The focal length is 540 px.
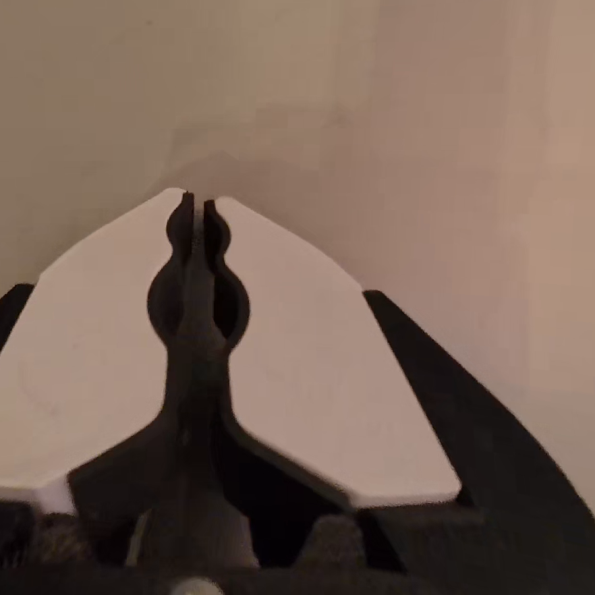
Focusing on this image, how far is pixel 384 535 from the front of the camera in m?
0.067

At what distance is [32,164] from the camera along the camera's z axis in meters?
0.141

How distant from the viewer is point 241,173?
15.1 cm

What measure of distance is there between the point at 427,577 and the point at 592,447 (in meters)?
0.114

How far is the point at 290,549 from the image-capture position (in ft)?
0.466

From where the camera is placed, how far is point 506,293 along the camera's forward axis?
0.161 m

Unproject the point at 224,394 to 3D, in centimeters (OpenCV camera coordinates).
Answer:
(-1.1, 1.3, 7.8)

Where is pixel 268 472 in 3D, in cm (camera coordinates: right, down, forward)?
(-0.5, 2.2, 7.3)

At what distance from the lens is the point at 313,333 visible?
3.54 inches

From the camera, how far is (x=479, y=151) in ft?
0.538

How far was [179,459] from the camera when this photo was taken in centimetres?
14.2

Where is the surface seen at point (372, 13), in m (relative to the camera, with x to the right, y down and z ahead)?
(0.022, -0.087, 0.163)

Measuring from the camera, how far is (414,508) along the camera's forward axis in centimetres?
7.1
